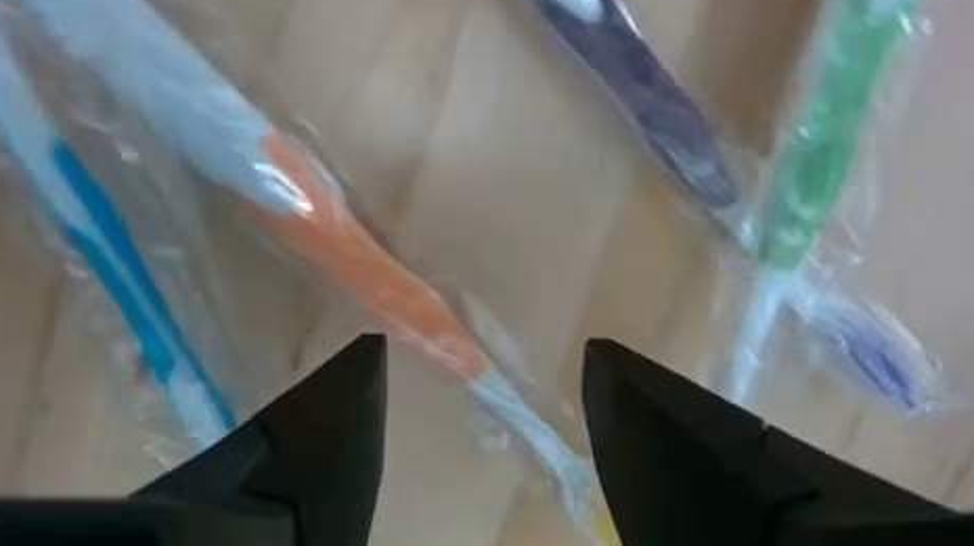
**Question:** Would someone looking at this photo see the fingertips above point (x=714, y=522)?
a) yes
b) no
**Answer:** a

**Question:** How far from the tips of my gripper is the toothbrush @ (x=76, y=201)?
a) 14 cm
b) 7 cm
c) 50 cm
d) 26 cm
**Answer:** b

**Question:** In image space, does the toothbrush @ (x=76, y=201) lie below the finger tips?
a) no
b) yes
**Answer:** a

